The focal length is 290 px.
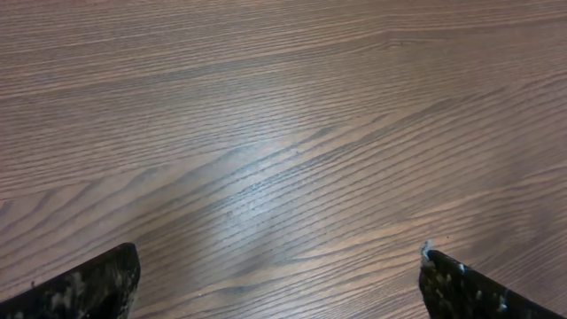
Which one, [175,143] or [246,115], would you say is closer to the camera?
[175,143]

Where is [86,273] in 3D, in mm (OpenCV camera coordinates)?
(-50, 28, 72)

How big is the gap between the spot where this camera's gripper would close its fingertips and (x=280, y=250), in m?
0.196

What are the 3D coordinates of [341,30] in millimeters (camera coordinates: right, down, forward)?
(68, -156, 345)

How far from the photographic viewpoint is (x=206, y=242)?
270 mm

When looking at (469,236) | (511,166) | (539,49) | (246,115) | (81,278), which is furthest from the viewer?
(539,49)

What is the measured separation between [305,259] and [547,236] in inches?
12.50

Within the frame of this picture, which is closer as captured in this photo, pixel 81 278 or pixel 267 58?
pixel 81 278

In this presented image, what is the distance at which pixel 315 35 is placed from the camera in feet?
1.102

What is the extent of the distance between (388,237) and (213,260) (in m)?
0.185

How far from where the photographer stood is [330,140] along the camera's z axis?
316mm

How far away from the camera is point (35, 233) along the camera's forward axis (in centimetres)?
24.1

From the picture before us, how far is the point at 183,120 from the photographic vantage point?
28.5cm

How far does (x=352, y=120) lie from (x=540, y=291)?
1.008 ft

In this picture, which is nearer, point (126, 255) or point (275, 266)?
point (126, 255)

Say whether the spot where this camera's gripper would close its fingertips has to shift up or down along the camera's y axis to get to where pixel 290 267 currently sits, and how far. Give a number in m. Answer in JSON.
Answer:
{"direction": "down", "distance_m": 0.071}

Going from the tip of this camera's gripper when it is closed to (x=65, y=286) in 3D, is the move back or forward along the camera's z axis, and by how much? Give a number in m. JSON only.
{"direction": "back", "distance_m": 0.030}

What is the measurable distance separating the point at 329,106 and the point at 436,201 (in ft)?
0.545

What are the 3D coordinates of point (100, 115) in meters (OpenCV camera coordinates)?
(-0.173, -0.042, 0.269)

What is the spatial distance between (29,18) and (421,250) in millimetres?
460

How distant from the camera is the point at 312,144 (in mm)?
310

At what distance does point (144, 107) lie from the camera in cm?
27.9

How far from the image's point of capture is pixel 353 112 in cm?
32.8

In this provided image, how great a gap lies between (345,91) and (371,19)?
109 millimetres

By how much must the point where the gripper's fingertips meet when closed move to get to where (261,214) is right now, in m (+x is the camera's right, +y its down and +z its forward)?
(-0.022, 0.020, 0.191)

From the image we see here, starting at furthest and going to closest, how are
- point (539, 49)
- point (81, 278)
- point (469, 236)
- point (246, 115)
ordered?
1. point (539, 49)
2. point (469, 236)
3. point (246, 115)
4. point (81, 278)

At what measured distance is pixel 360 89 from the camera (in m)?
0.336
